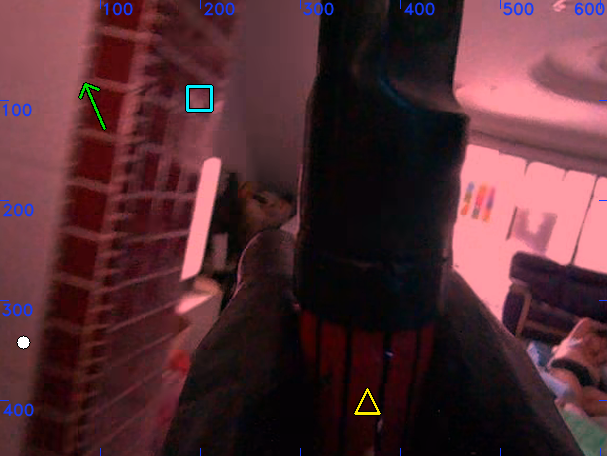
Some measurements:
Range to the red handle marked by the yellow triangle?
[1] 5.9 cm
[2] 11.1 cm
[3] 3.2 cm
[1]

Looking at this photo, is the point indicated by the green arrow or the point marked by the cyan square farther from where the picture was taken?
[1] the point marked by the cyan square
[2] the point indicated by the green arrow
[1]

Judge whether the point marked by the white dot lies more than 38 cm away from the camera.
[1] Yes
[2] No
[1]

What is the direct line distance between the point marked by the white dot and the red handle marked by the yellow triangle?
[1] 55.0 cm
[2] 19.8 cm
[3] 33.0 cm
[1]

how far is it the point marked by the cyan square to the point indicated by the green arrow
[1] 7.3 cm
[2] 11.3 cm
[2]

